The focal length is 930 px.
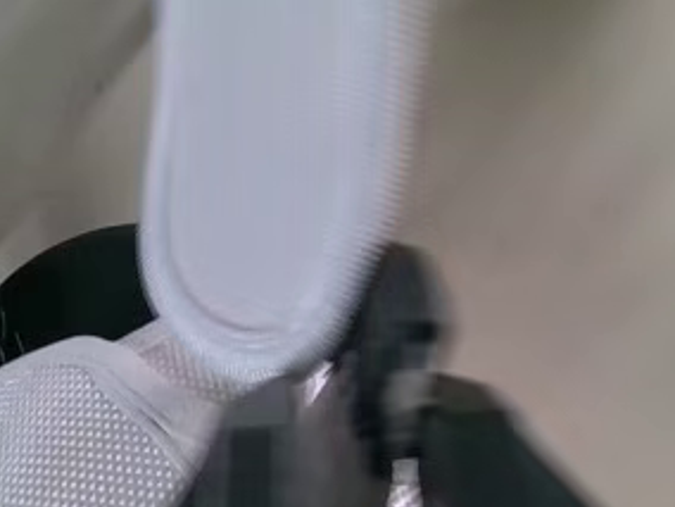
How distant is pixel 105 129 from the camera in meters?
0.243

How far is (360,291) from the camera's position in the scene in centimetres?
9.6

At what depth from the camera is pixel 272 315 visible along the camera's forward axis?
0.103m

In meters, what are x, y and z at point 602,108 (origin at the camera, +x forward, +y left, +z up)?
(0.180, -0.050, 0.027)

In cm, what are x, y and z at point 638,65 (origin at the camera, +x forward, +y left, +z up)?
(17.9, -5.6, 3.5)

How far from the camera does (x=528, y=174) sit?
0.185 meters

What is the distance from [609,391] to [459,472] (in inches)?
3.55

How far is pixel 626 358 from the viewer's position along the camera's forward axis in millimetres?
163

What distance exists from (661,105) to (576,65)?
0.066 feet

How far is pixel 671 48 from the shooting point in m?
0.176

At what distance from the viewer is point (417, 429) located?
0.288ft

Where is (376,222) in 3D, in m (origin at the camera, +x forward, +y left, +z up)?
(0.093, -0.004, 0.003)

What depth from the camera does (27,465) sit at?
0.363 feet

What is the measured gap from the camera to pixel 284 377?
10.2cm

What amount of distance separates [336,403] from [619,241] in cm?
9.1
